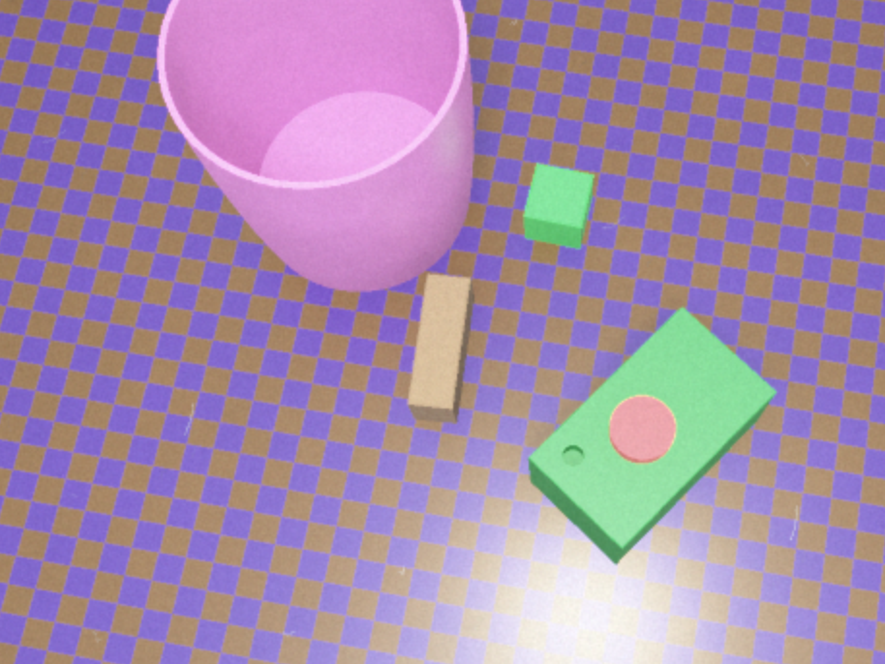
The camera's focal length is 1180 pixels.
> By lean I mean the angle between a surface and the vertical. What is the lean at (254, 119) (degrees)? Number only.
5
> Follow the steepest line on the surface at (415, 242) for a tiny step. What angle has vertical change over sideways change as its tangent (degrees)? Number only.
86
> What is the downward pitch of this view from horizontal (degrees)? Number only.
70
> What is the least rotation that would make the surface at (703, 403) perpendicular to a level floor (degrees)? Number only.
90
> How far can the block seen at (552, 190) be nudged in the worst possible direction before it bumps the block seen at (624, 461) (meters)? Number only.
0.062
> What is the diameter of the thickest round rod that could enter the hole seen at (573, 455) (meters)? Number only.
0.009
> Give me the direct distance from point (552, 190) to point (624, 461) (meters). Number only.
0.136
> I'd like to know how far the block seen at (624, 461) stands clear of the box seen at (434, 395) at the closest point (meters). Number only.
0.042
